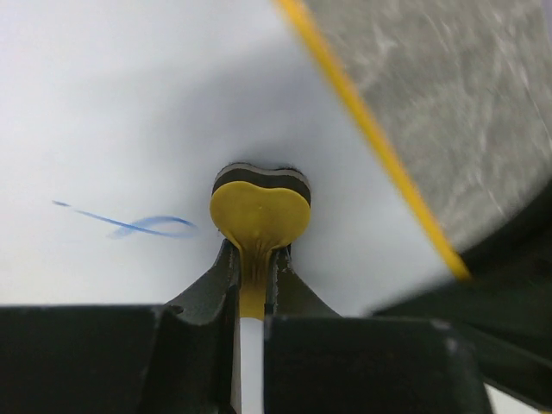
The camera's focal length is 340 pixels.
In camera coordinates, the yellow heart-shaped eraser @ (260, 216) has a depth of 4.8 in.
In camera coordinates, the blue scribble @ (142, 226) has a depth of 6.4 in.
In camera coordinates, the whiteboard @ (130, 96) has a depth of 5.0 in.
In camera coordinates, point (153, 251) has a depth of 6.7 in.
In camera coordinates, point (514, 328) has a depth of 5.1 in.
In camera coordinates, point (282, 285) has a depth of 3.8 in.
